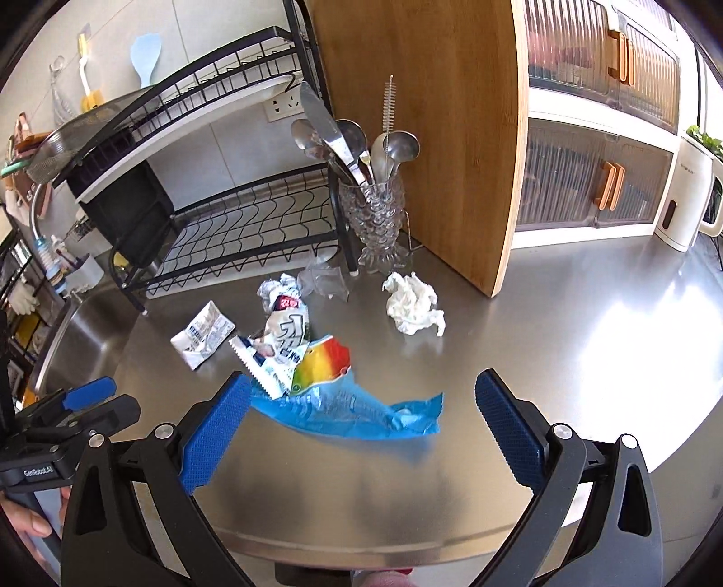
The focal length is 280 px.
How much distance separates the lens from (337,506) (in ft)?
0.61

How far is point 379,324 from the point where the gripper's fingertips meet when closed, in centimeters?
18.2

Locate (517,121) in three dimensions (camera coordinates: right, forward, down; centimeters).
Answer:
(11.7, 15.3, -13.2)

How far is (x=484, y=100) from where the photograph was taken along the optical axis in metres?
0.17

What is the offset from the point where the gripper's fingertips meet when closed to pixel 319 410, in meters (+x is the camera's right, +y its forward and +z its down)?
(-0.040, 0.113, 0.069)

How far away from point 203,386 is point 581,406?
42.2 cm

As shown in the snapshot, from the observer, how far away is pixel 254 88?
0.19m

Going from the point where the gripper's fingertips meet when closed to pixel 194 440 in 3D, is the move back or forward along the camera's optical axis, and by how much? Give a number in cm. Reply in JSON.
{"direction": "back", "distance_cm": 6.7}

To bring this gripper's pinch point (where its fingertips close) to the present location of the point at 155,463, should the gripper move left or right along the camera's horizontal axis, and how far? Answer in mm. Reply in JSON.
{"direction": "left", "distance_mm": 56}

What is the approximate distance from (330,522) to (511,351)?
24.0 centimetres

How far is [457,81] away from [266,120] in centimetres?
38.1

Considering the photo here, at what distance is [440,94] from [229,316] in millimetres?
373

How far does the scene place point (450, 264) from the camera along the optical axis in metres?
0.34

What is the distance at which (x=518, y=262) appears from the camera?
13.18 inches

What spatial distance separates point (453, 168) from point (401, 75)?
0.389 feet

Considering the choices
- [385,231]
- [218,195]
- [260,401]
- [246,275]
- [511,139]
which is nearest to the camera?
[511,139]

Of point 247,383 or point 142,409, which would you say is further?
point 142,409

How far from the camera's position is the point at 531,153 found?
0.25 metres

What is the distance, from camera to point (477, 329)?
281mm

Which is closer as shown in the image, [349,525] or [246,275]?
[349,525]

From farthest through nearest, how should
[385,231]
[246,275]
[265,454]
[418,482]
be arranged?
[246,275], [385,231], [265,454], [418,482]

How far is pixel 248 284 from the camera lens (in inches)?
15.61

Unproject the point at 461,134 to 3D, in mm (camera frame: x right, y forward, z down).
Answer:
(92, 211, -149)

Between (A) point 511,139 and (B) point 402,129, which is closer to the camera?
(A) point 511,139

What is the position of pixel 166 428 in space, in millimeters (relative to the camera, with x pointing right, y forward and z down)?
(-61, 63, 41)

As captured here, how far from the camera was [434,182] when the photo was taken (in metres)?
0.29

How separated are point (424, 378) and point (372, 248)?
0.17 meters
